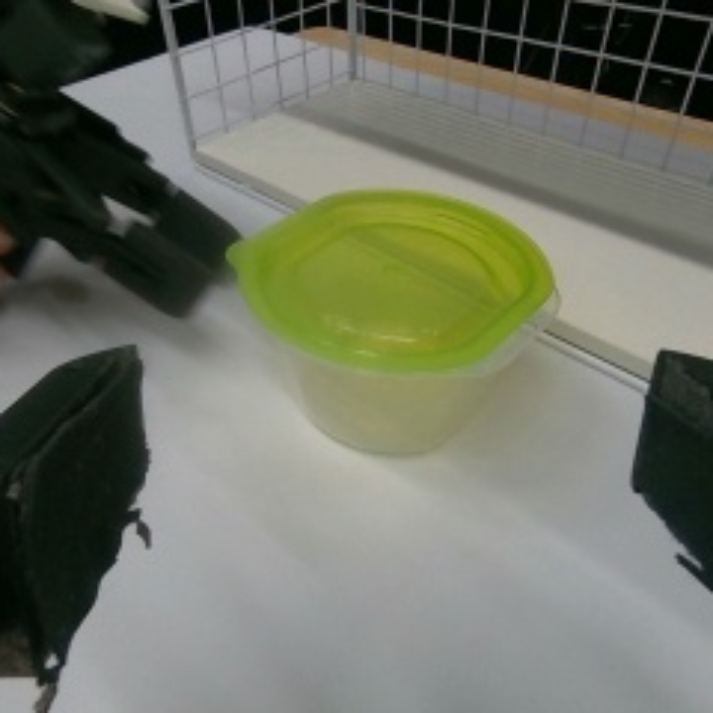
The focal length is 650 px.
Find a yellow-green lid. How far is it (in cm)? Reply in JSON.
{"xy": [393, 277], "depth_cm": 23.1}
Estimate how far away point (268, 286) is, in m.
0.224
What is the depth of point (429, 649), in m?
0.189
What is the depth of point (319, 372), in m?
0.222
